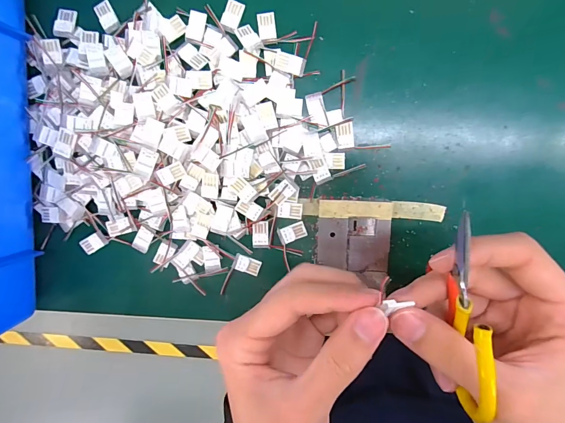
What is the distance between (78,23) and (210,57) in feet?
0.315

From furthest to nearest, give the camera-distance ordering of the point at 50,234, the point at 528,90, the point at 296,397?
1. the point at 50,234
2. the point at 528,90
3. the point at 296,397

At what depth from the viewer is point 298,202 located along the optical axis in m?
0.250

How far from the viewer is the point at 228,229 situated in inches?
9.73

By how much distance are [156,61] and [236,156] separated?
8.2cm

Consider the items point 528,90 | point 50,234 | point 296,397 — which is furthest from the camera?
point 50,234

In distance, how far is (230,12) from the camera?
9.22 inches

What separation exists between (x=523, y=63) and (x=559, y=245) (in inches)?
5.05

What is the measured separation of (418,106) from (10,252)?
0.291 metres

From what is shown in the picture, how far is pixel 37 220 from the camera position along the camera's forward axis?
26.7 centimetres

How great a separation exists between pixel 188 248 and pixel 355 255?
0.397ft

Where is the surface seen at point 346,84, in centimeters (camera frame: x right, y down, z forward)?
(4.4, -8.6, 23.5)

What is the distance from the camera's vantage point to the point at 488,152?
0.233 meters

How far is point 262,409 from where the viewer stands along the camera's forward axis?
17.3cm

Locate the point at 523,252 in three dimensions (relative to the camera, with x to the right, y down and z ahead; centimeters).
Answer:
(11.2, 1.9, 15.7)

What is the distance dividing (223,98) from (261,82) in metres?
0.027

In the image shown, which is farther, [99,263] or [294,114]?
[99,263]

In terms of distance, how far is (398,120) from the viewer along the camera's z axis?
236mm

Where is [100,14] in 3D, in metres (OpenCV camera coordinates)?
(-0.123, -0.134, 0.244)

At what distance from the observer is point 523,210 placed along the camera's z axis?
238 mm

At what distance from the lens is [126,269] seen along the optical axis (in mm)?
273

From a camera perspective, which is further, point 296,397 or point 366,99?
point 366,99
